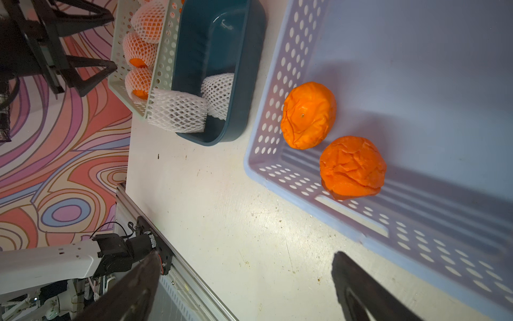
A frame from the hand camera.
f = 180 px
Question: Moving forward 260 millimeters along where it's aimed, does the hand stay short of the orange at pixel (310,103)? Return JSON.
Answer: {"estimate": false}

Question: Please say if the dark teal bin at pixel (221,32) is on the left or right of the tool. Return JSON.
Answer: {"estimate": "left"}

Question: what depth is the dark teal bin at
(Unit: millimetres) Return JSON.
Answer: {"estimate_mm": 359}

Question: Based on the wrist camera, what up or down move of the end effector aligns it with the dark teal bin (millimetres)? Return JSON. Positive means up.
Answer: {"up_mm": 140}

Question: how far left right up down to get on the orange at pixel (310,103)
(Unit: millimetres) Return JSON. Positive means right and up.
Answer: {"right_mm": 72, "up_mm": 50}

